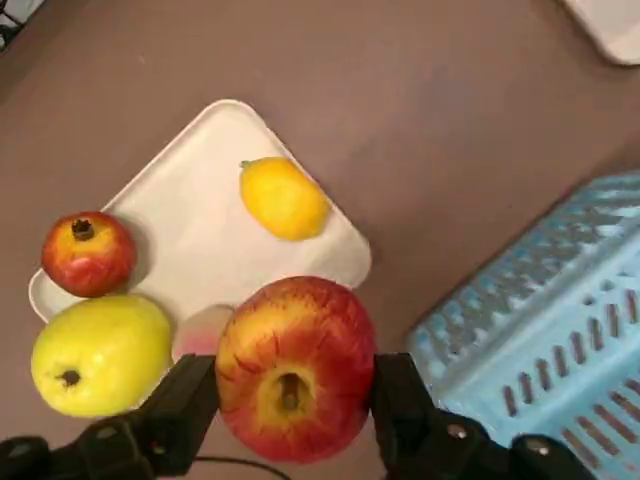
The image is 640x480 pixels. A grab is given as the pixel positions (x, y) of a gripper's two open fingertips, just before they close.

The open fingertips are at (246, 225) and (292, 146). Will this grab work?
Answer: Yes

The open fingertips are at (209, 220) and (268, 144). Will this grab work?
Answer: No

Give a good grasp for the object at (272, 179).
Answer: [[251, 227], [311, 163]]

